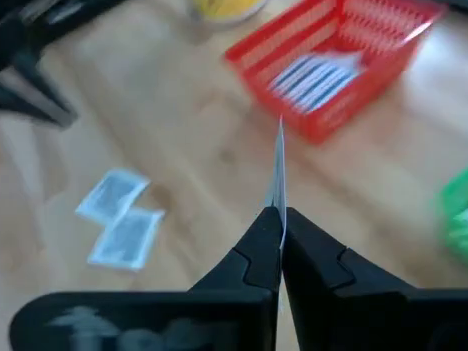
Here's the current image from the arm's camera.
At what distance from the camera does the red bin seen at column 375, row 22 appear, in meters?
about 0.308 m
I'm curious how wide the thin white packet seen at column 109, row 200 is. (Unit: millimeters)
about 52 mm
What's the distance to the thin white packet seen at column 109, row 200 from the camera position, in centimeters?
about 29.1 cm
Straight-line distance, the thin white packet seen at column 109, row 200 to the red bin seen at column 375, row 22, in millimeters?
about 297 mm
